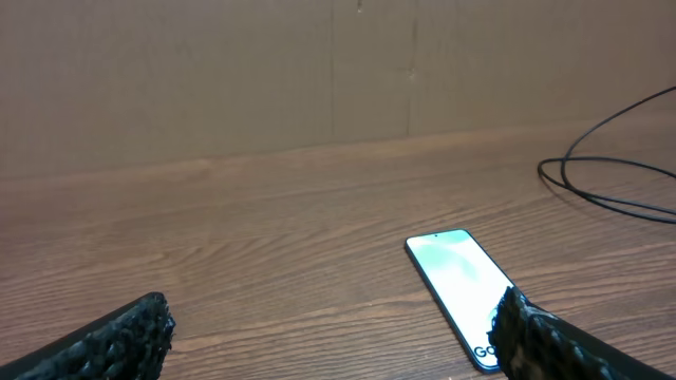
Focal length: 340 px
From the viewpoint of this photo, the point at (628,274) is 33.4 cm away.
A string stretched from the point at (137,363) to the point at (570,276) would measure 37.6 cm.
Of the point at (143,283) and the point at (67,59), the lower depth value goes to the point at (143,283).
The distance between the lens and the point at (23,131) is 50.6 cm.
Relative to the camera, the point at (449,221) sits at a depth of 41.6 cm.
The depth of the point at (570,276) is 33.3 cm.
